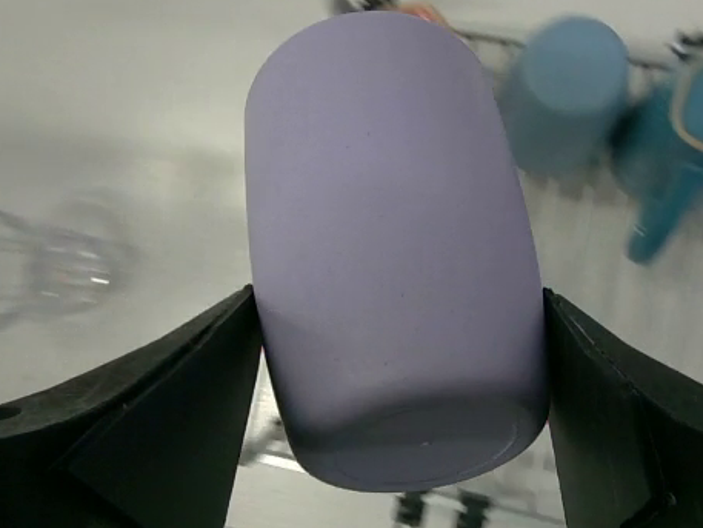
> Is the blue mug at (700, 128) in front of the lavender cup at (397, 253), as seen from the camera? Return JSON.
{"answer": false}
> Estimate depth: the light blue cup at (565, 90). [m] Return JSON.
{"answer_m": 0.285}
> Which one's further back, the surface at (60, 185) or the surface at (468, 247)? Return JSON.
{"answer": "surface at (60, 185)"}
